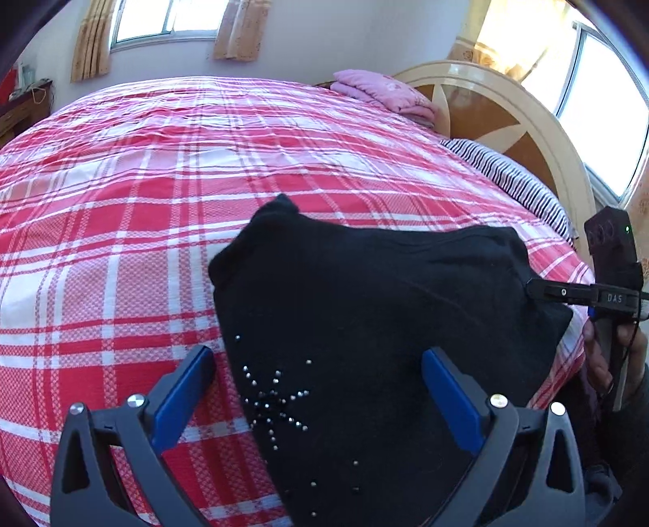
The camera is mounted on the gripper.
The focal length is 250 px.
[INFO] camera-to-pixel (235, 364) distance (mm): 92
[INFO] camera-to-pixel (197, 171) distance (mm): 198
[INFO] camera-to-pixel (156, 134) distance (mm): 235
[INFO] camera-to-pixel (172, 163) distance (mm): 197
[INFO] camera-to-pixel (303, 205) distance (mm): 197
[INFO] camera-to-pixel (461, 427) distance (mm): 63
